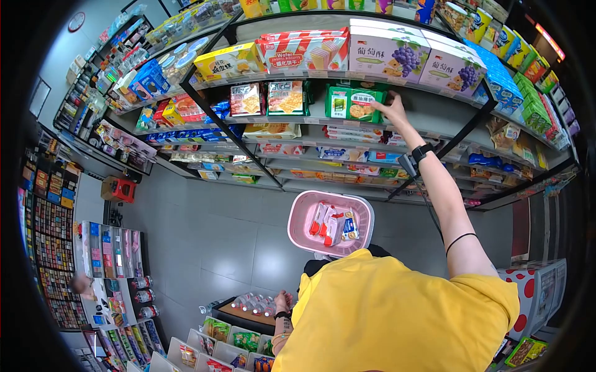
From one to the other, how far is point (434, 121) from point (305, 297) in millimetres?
771

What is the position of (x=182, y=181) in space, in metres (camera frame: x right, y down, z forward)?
(-1.406, -0.008, 1.780)

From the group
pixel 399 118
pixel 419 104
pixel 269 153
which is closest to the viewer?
pixel 399 118

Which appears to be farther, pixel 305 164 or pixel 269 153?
pixel 305 164

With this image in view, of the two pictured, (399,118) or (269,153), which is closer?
(399,118)

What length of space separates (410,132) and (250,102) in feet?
1.78

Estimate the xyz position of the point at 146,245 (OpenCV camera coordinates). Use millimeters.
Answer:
(-2083, 805, 1660)

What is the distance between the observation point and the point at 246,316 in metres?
1.09

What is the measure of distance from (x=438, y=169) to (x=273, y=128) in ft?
2.14

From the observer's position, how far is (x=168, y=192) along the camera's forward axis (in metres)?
1.79

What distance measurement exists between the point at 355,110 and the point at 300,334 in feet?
2.02

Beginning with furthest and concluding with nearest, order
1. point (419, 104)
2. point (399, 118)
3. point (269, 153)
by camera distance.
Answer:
point (269, 153) > point (419, 104) > point (399, 118)

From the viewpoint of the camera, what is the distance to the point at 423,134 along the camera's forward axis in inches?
22.85

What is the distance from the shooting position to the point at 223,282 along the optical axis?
1.53 metres

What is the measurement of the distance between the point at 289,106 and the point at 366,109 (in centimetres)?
25.5

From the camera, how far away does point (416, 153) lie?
45.1 centimetres

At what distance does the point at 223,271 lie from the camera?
1573 millimetres

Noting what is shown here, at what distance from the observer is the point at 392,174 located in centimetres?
106.1

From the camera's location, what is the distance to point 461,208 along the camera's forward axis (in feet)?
1.08

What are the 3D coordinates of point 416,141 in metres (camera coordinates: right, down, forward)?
(0.286, -0.108, 0.447)

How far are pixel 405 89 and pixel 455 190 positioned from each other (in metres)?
0.50

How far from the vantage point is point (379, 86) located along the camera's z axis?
53.7 centimetres
